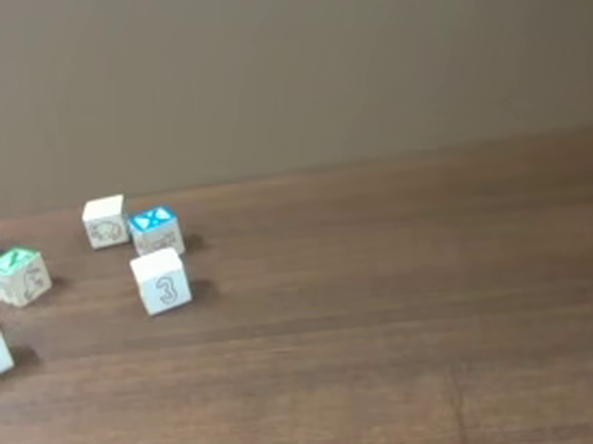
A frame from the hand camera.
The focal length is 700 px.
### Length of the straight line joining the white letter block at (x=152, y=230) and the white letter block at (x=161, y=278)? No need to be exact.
About 3 in, straight-line.

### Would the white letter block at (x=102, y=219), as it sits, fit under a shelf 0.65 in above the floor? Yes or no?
no

